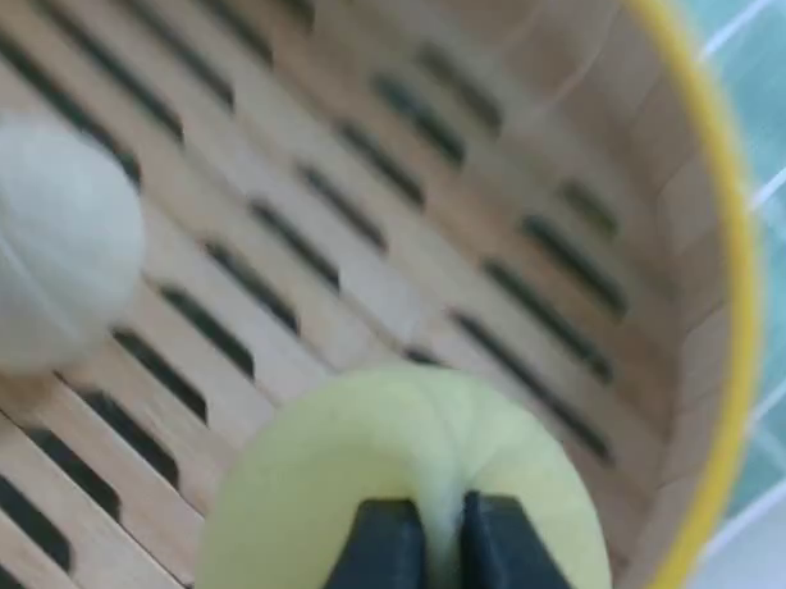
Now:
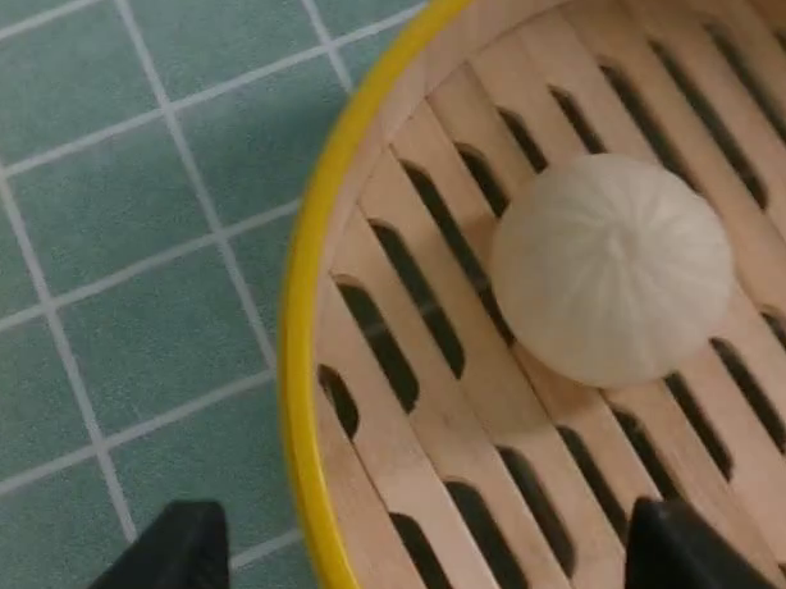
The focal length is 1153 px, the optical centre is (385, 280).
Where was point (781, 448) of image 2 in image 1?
[248, 373]
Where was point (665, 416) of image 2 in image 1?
[129, 379]
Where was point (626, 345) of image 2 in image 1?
[34, 314]
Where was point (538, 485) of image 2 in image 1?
[17, 488]
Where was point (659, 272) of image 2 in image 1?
[44, 232]
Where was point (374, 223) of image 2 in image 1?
out of view
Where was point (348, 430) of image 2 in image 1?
out of view
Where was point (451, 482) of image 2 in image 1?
out of view
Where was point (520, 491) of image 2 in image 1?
out of view
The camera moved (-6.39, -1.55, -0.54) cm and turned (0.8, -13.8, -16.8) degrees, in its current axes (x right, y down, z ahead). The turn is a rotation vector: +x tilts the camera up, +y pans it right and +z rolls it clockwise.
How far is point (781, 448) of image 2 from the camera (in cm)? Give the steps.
Match in image 1: (248, 373)
Lens distortion: small
Without the rotation = (248, 373) rotated by (-0.8, 13.8, 16.8) degrees = (500, 386)
Shift in x = 500 - 781 = -281 px
Pixels from centre = 500 - 385 = 115 px
Depth = (focal length × move right - pixels from centre × move ahead) / shift = (1153 × (-6.39) - 115 × (-0.54)) / (-281) = (-7367.67 - (-62.1)) / (-281) = -7305.57 / (-281) = 26.0 cm
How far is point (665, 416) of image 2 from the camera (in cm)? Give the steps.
Match in image 1: (129, 379)
Lens distortion: small
Without the rotation = (129, 379) rotated by (-0.8, 13.8, 16.8) degrees = (387, 356)
Shift in x = 387 - 665 = -278 px
Pixels from centre = 387 - 385 = 2 px
Depth = (focal length × move right - pixels from centre × move ahead) / shift = (1153 × (-6.39) - 2 × (-0.54)) / (-278) = (-7367.67 - (-1.08)) / (-278) = -7366.59 / (-278) = 26.5 cm
